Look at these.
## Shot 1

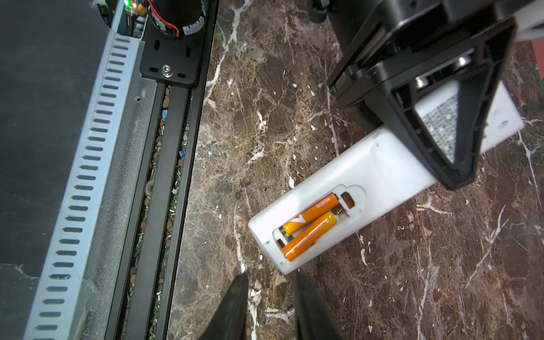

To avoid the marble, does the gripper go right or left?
left

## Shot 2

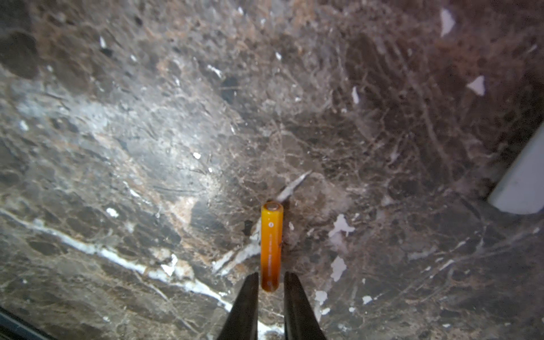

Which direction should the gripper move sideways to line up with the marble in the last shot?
left

